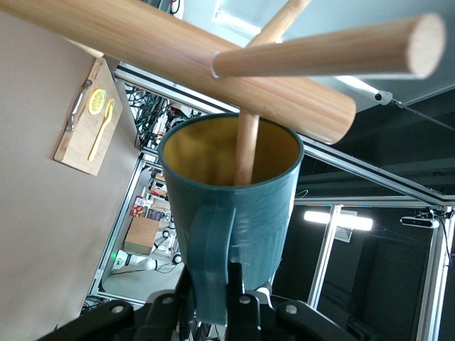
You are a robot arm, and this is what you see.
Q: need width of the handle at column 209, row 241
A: around 0.017 m
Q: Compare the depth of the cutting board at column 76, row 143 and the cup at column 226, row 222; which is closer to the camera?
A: the cup
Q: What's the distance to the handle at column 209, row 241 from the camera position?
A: around 0.112 m
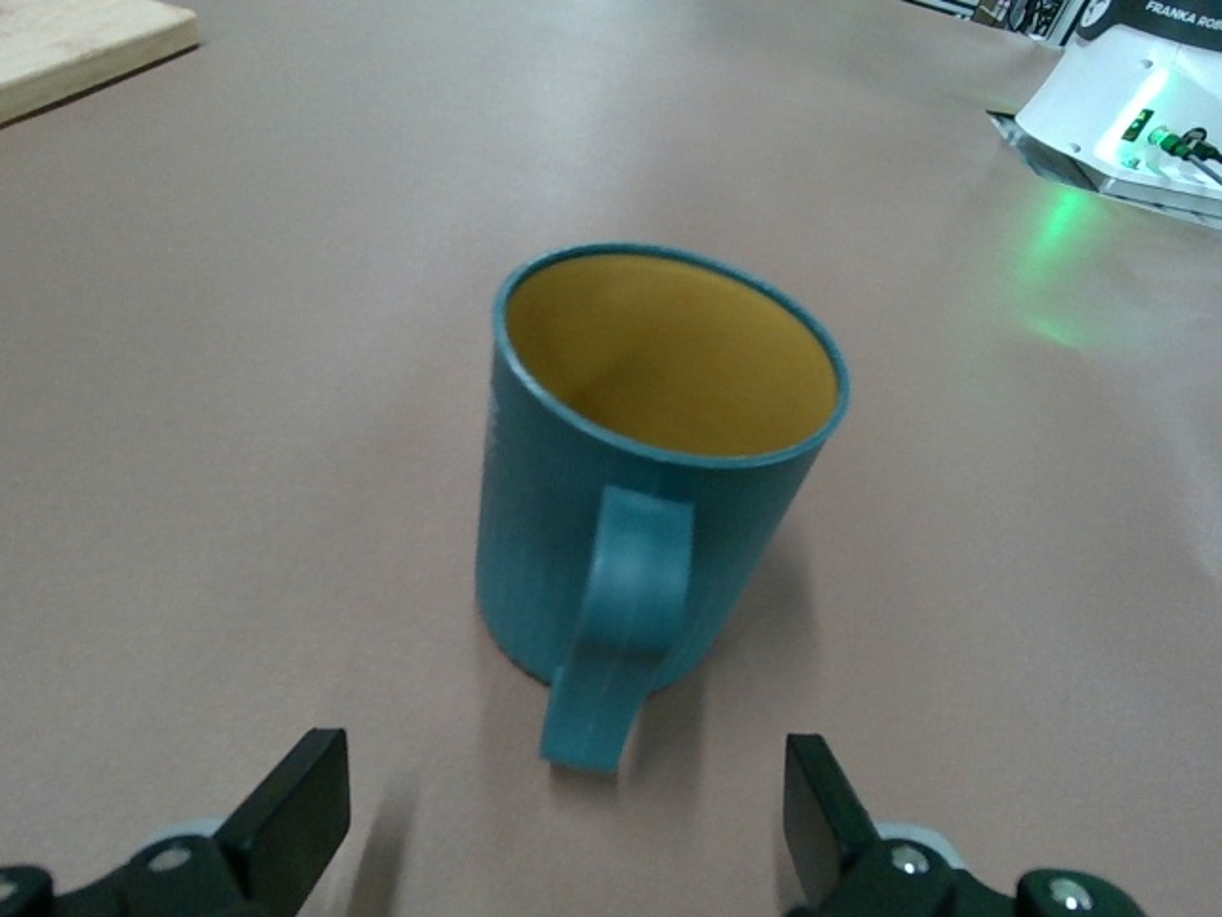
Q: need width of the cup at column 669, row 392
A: around 0.070 m
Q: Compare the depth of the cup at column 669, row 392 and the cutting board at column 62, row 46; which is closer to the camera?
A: the cup
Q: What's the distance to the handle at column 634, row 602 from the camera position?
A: around 0.131 m
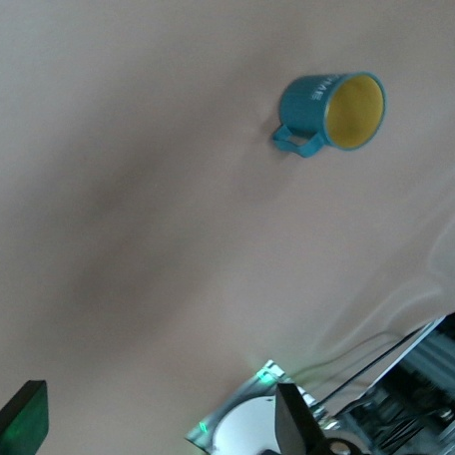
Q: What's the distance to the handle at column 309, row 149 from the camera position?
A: around 0.429 m
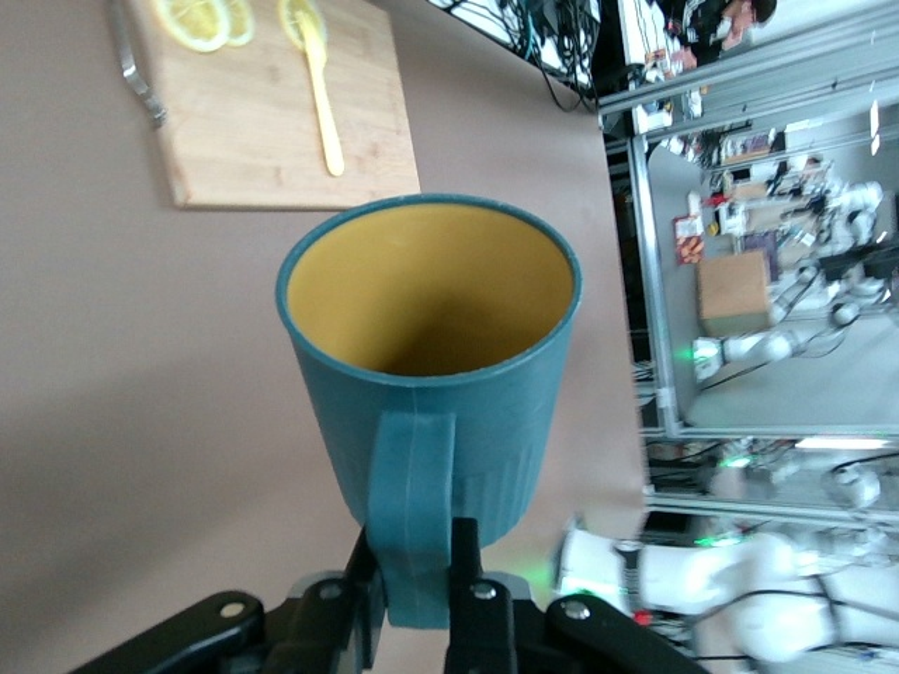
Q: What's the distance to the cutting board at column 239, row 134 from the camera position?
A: around 0.466 m
